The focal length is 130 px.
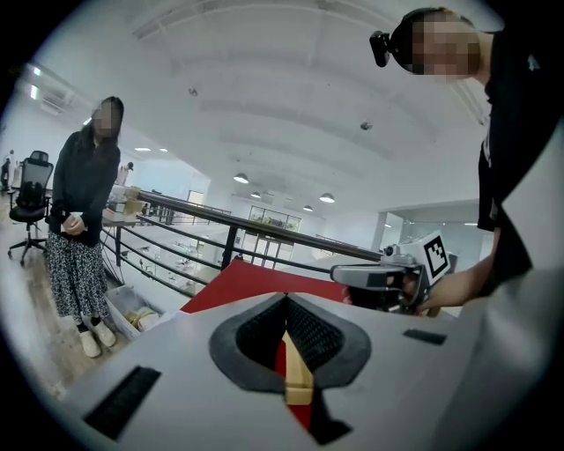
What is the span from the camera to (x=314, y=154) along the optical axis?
13.899ft

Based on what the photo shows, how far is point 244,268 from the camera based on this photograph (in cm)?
81.8

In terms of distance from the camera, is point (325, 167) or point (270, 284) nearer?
point (270, 284)

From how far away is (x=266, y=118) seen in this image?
10.116 feet

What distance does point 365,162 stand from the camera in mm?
3734

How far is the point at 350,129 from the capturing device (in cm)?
273.7

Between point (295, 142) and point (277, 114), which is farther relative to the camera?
point (295, 142)

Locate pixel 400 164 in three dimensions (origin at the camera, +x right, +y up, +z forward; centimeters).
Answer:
(336.4, 180.9, 293.0)

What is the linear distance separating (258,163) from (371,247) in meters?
5.565

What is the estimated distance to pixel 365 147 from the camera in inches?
123.05

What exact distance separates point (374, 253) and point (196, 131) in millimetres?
5402

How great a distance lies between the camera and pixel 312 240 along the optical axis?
3.216 feet

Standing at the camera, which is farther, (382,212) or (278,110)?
(382,212)

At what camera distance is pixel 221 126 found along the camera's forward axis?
3.605 metres

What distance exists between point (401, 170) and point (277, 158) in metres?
4.342

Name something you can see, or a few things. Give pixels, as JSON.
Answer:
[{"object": "container", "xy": [299, 380]}]

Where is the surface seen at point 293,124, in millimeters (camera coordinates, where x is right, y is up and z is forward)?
(252, 2812, 3140)

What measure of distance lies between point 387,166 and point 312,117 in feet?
9.104
